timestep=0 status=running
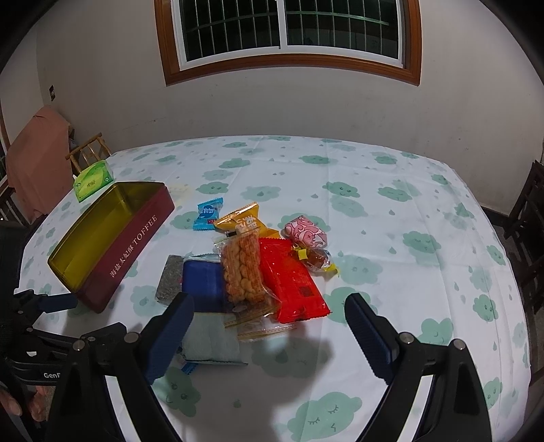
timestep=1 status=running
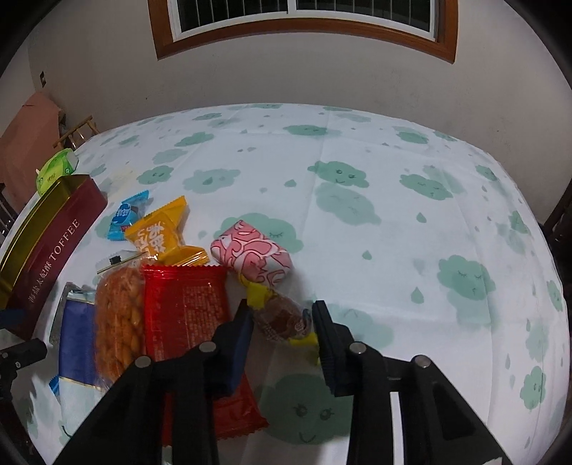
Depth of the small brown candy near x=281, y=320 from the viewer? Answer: Approx. 0.100 meters
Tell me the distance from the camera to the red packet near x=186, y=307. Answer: Approx. 0.115 meters
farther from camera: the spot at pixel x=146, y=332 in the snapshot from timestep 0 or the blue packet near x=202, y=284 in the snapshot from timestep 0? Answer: The blue packet near x=202, y=284 in the snapshot from timestep 0
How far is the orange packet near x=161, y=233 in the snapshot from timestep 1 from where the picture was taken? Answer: Approx. 0.143 meters
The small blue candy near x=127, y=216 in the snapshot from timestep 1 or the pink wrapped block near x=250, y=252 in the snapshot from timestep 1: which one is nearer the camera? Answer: The pink wrapped block
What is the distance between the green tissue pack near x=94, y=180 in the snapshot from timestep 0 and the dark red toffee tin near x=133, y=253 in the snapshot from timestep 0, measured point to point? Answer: Approx. 0.398 meters
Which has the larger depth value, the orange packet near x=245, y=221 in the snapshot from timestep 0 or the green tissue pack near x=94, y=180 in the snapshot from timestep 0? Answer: The green tissue pack
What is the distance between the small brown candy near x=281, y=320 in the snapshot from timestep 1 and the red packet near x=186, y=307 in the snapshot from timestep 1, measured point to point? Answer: Approx. 0.057 meters
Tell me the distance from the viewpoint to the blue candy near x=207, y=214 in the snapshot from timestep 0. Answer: Approx. 0.294 meters
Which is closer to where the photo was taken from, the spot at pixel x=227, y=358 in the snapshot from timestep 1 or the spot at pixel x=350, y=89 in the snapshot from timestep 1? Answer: The spot at pixel x=227, y=358 in the snapshot from timestep 1
